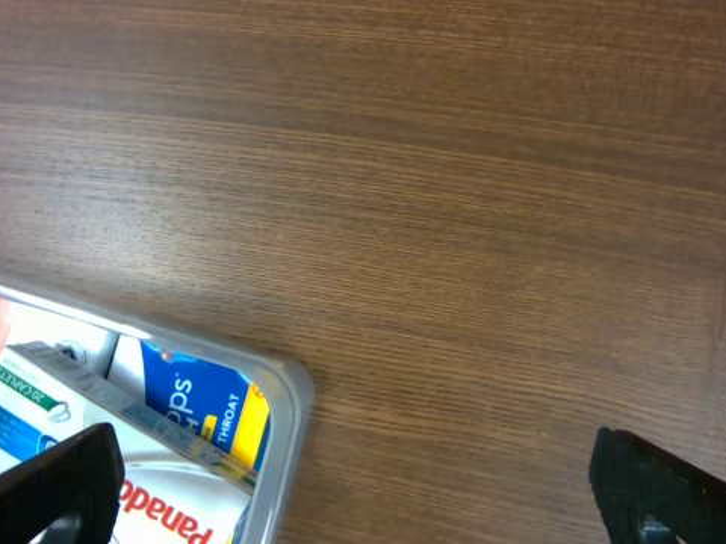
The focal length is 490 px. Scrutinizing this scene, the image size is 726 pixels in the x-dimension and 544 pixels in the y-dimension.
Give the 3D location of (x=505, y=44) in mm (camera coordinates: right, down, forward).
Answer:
(79, -126, 269)

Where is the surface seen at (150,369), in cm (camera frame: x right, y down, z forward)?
(-10.0, 4.6, 23.1)

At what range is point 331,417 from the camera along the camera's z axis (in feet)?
0.831

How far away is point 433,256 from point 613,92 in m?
0.132

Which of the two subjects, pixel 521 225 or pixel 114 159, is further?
pixel 114 159

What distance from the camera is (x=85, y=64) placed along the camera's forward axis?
0.292 metres

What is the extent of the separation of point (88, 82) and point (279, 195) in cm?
13.8

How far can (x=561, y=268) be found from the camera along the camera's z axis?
0.252 meters

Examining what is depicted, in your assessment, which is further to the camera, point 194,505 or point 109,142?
point 109,142

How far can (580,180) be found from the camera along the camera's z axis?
0.843ft

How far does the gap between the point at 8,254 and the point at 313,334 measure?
0.602ft

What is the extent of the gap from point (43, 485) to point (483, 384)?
209mm

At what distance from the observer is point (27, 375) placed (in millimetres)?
200

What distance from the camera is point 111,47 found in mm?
292

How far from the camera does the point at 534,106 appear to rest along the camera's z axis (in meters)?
0.264

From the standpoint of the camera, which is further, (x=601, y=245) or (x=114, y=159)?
(x=114, y=159)

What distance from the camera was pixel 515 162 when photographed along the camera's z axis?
0.261 m

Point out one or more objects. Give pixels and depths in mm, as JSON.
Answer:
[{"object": "Panadol box", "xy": [170, 520], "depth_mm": 198}, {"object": "blue-yellow throat box", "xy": [200, 416], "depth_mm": 226}]
